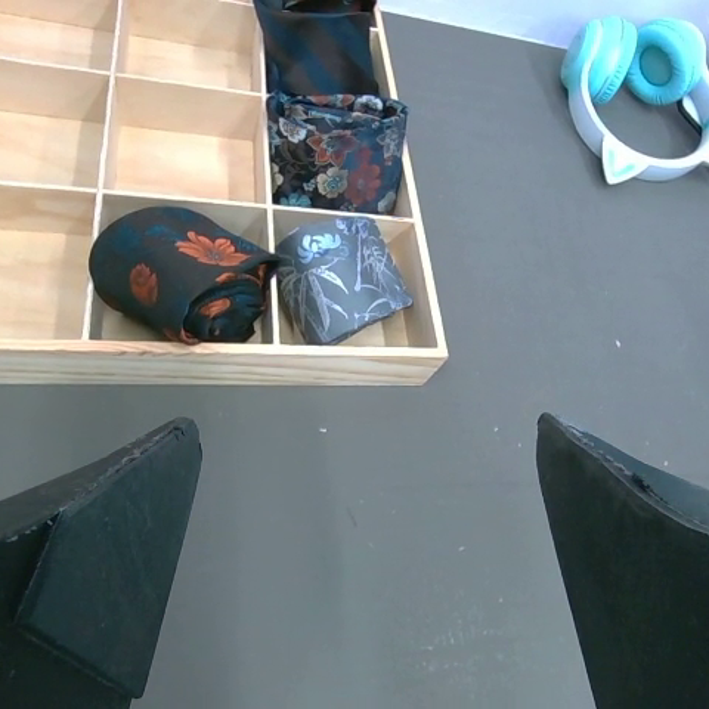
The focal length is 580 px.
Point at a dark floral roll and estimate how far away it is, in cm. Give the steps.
Pixel: (336, 146)
Edges: (271, 152), (401, 154)
Size in the image = √((401 − 271)² + (154 − 152)²) = 130 px
Actual size ≈ 9.7 cm
Depth = focal length × actual size / size in the image = 580 × 9.7 / 130 = 43.3 cm
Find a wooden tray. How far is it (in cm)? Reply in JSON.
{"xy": [40, 118], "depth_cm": 42.6}
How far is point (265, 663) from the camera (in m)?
0.317
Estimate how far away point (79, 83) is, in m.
0.407
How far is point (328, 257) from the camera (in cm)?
35.4
